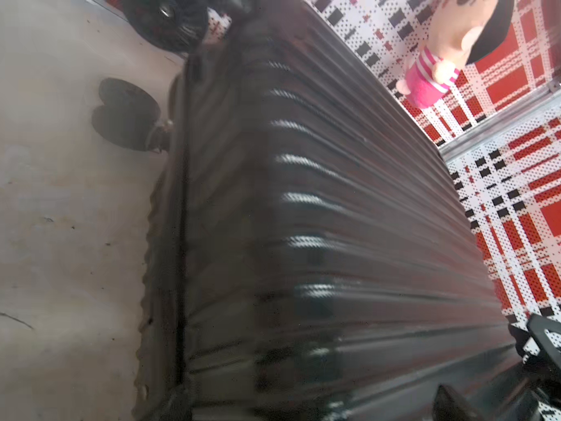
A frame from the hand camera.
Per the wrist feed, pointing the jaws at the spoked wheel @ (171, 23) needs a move up.
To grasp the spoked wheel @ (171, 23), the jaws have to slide left.
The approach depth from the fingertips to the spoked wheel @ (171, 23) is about 160 mm.
